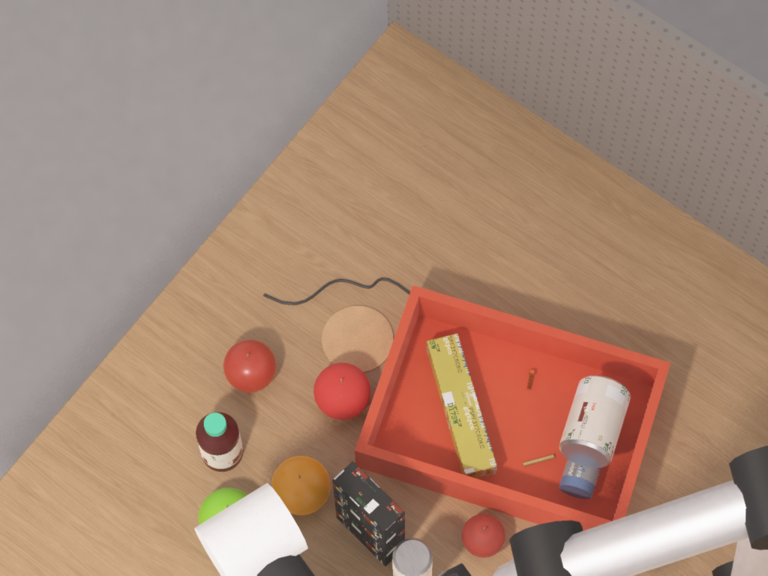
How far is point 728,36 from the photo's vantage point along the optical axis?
423.3 centimetres

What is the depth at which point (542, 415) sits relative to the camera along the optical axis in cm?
297.0

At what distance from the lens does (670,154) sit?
9.749 ft

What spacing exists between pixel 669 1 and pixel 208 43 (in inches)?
37.20

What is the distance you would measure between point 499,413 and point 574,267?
0.836ft

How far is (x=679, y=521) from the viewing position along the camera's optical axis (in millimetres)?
2255

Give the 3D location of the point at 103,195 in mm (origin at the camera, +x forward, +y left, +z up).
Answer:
(4111, 553, 183)

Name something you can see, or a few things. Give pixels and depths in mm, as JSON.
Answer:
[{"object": "bottle", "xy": [219, 442], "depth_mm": 2853}]

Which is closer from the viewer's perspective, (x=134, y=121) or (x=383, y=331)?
(x=383, y=331)

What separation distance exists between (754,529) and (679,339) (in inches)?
32.83

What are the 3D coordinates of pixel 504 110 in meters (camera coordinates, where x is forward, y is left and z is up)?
(3.159, -0.182, 0.269)

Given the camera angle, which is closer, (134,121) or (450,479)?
(450,479)

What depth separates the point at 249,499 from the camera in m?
2.573

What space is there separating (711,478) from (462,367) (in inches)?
15.10

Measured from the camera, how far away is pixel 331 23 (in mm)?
4253

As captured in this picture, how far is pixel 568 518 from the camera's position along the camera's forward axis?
284.2 cm

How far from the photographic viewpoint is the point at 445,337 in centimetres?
297.7

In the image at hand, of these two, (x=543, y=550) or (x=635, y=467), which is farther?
(x=635, y=467)
